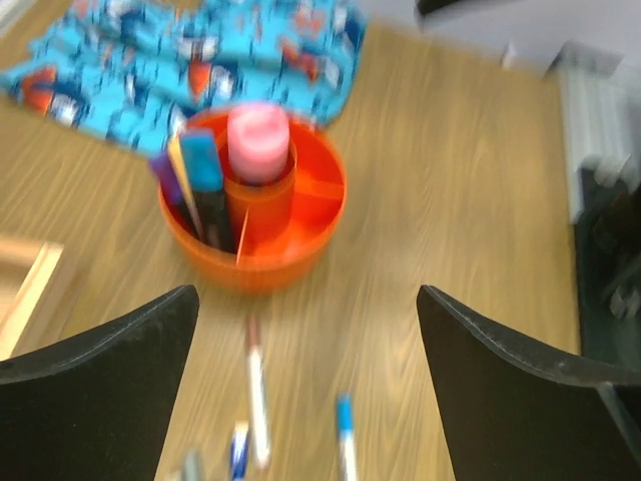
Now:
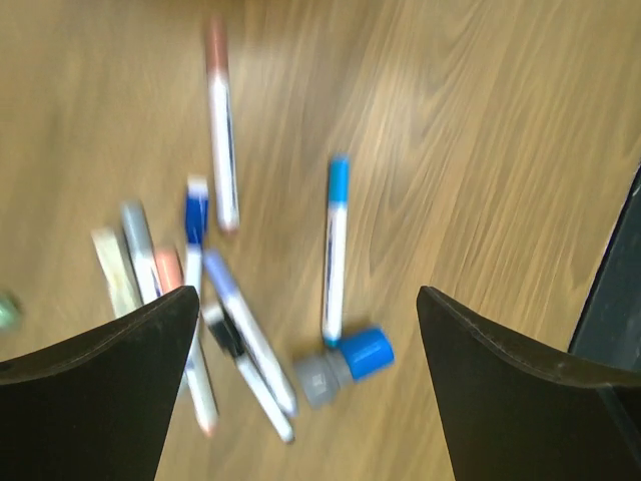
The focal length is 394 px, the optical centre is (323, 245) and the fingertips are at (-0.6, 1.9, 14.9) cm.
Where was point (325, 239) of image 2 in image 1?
[339, 464]
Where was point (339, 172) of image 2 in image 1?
[343, 406]
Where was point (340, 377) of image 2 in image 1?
out of view
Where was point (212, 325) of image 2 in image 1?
out of view
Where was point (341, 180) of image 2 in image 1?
[346, 412]
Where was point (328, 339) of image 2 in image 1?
out of view
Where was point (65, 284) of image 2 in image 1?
out of view
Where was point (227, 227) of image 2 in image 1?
[262, 465]
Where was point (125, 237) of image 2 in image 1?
[186, 480]
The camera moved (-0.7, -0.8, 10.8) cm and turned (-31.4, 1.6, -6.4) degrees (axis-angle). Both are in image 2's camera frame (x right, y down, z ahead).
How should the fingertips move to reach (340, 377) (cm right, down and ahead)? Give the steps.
Same point in image 1: out of view, so can't triangulate
Depth by eye ≈ 24.8 cm
Right of the camera = (x − centre x) × depth ÷ focal length = (340 − 323) × 24.8 ÷ 394 = 1.1 cm
Down from the camera = (y − centre y) × depth ÷ focal length = (377 − 245) × 24.8 ÷ 394 = 8.3 cm
Offset = (right, down, depth) − fingertips = (1.1, 8.3, 24.8) − (-0.6, 1.9, 14.9) = (1.7, 6.4, 9.9) cm
Is that point where the fingertips would close? no
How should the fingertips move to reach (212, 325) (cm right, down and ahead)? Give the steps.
Same point in image 1: out of view, so can't triangulate
Depth by eye ≈ 24.4 cm
Right of the camera = (x − centre x) × depth ÷ focal length = (212 − 323) × 24.4 ÷ 394 = -6.9 cm
Down from the camera = (y − centre y) × depth ÷ focal length = (325 − 245) × 24.4 ÷ 394 = 5.0 cm
Offset = (right, down, depth) − fingertips = (-6.9, 5.0, 24.4) − (-0.6, 1.9, 14.9) = (-6.3, 3.1, 9.5) cm
Is that point where the fingertips would close? no
